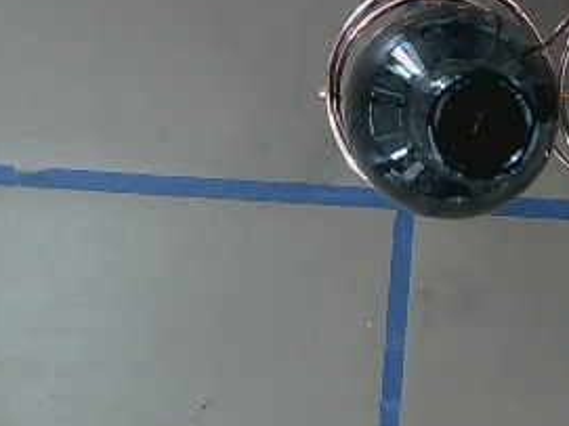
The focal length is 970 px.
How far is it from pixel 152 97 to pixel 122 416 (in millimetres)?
159

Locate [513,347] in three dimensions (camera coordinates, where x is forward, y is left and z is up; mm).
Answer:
(477, -114, -68)

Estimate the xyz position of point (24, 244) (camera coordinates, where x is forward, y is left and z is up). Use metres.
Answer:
(0.499, 0.125, -0.015)

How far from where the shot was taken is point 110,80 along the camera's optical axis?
1.588 ft

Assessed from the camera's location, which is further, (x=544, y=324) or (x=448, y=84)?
(x=544, y=324)

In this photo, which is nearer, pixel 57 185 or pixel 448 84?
pixel 448 84

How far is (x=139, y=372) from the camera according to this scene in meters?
0.501

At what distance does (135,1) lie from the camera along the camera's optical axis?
1.568 feet

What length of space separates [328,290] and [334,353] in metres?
0.032

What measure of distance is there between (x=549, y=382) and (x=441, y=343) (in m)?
0.058

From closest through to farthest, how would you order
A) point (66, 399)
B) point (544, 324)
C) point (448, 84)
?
point (448, 84) < point (544, 324) < point (66, 399)

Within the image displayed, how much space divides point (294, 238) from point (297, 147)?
0.045 m

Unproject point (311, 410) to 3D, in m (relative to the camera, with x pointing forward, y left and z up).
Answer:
(0.493, -0.014, -0.098)

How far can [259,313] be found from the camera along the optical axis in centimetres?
49.0

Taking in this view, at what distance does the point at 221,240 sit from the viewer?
488 millimetres

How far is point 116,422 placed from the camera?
50.5cm

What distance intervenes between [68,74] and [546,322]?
0.863 feet

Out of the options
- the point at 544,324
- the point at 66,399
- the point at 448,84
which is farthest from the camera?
the point at 66,399

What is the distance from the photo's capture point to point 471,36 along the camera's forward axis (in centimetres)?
30.5

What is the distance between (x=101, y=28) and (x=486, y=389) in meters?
0.258

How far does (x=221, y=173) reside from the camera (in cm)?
48.3

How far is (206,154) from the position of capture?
0.483 metres

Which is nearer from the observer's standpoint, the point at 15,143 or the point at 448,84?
the point at 448,84
